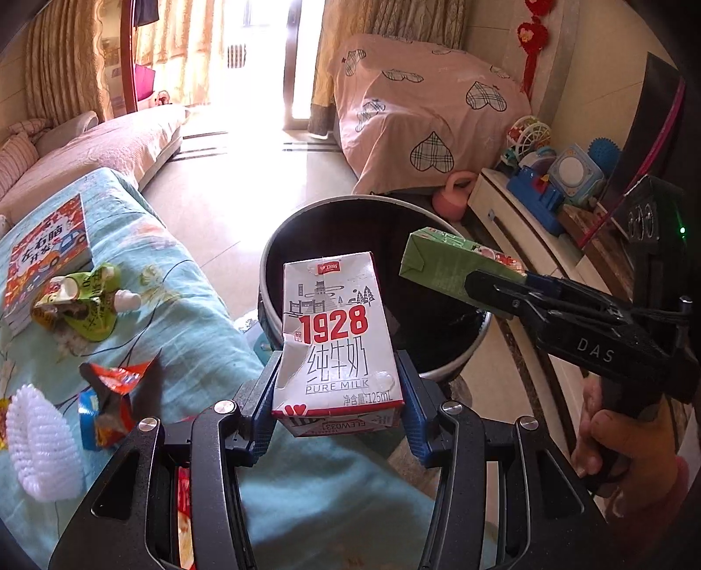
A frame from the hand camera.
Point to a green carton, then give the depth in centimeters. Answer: (451, 262), 16.1 cm
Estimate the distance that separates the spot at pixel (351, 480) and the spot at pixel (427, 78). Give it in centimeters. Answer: 147.3
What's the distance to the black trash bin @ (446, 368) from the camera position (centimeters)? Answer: 16.5
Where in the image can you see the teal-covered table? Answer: (197, 316)
